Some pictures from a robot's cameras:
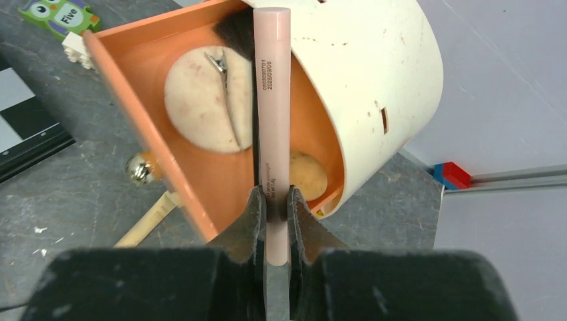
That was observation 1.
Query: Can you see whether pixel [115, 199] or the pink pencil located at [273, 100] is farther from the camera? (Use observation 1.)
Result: That's pixel [115, 199].
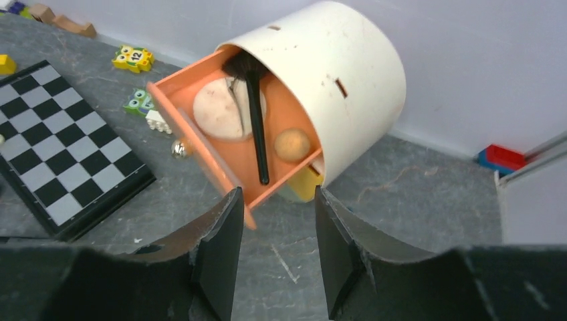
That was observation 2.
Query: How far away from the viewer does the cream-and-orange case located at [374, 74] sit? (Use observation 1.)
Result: 22.5 centimetres.
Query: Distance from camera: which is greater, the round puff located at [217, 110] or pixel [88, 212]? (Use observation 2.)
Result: I think pixel [88, 212].
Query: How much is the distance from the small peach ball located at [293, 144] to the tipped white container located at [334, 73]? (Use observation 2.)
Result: About 9.1 centimetres, straight-line.
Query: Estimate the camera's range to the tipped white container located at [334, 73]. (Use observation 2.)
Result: The tipped white container located at [334, 73] sits about 31.8 centimetres away.
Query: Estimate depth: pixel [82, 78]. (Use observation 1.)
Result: It's 35.8 centimetres away.
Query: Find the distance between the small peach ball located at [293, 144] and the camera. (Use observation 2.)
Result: 31.0 centimetres.
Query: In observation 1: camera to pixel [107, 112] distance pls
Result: 36.4 centimetres, roughly.
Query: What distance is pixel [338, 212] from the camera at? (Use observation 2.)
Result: The depth is 10.5 centimetres.
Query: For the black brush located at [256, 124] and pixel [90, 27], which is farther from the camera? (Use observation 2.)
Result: The farther one is pixel [90, 27].
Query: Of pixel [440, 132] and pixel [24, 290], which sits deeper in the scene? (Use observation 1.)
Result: Farther: pixel [440, 132]
